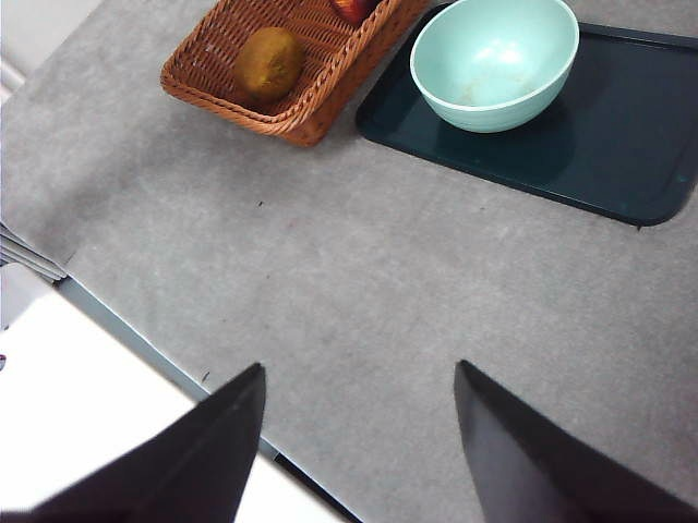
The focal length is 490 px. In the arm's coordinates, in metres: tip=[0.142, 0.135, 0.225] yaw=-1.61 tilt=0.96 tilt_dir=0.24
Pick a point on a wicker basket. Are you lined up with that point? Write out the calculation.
Wicker basket: pixel (343, 53)
Going straight down, the gripper lands at: (486, 478)
Error right in the image ≈ -0.067 m
Error up in the image ≈ 0.318 m
Image right, in the arm's axes = (cos(yaw), sin(yaw)) = (cos(-1.61), sin(-1.61)) = (-0.039, -0.999)
Image up, in the arm's axes = (-sin(yaw), cos(yaw)) = (0.999, -0.039)
Move = error right · image right + error up · image up = -0.067 · (-0.039, -0.999) + 0.318 · (0.999, -0.039) = (0.320, 0.055) m
Goal = tip + move = (0.142, 0.135) + (0.320, 0.055) = (0.462, 0.190) m
Distance to move = √(0.320² + 0.055²) = 0.325 m
Lined up (within 0.02 m)? 0.325 ≥ 0.02, so no
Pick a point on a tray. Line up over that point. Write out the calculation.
Tray: pixel (612, 151)
Going straight down, the gripper lands at: (486, 478)
Error right in the image ≈ 0.116 m
Error up in the image ≈ 0.211 m
Image right, in the arm's axes = (cos(yaw), sin(yaw)) = (cos(-1.61), sin(-1.61)) = (-0.039, -0.999)
Image up, in the arm's axes = (-sin(yaw), cos(yaw)) = (0.999, -0.039)
Move = error right · image right + error up · image up = 0.116 · (-0.039, -0.999) + 0.211 · (0.999, -0.039) = (0.206, -0.124) m
Goal = tip + move = (0.142, 0.135) + (0.206, -0.124) = (0.348, 0.011) m
Distance to move = √(0.206² + (-0.124)²) = 0.240 m
Already lined up (within 0.02 m)? 0.240 ≥ 0.02, so no
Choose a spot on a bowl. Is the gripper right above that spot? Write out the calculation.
Bowl: pixel (491, 60)
Going straight down, the gripper lands at: (486, 478)
Error right in the image ≈ 0.047 m
Error up in the image ≈ 0.324 m
Image right, in the arm's axes = (cos(yaw), sin(yaw)) = (cos(-1.61), sin(-1.61)) = (-0.039, -0.999)
Image up, in the arm's axes = (-sin(yaw), cos(yaw)) = (0.999, -0.039)
Move = error right · image right + error up · image up = 0.047 · (-0.039, -0.999) + 0.324 · (0.999, -0.039) = (0.322, -0.060) m
Goal = tip + move = (0.142, 0.135) + (0.322, -0.060) = (0.464, 0.075) m
Distance to move = √(0.322² + (-0.060)²) = 0.328 m
Lined up (within 0.02 m)? 0.328 ≥ 0.02, so no
